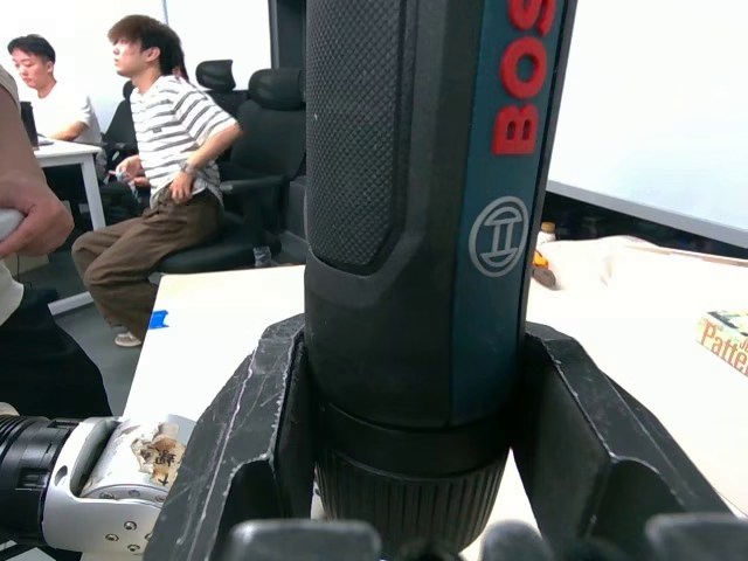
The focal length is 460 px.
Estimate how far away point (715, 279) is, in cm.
54.2
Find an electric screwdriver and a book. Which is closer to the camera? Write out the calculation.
Electric screwdriver: at (435, 94), depth ≈ 5.5 cm
Book: at (722, 330), depth ≈ 44.1 cm
Comparison: 5.5 < 44.1
Closer: electric screwdriver
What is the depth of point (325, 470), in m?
0.084
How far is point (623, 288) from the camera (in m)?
0.591
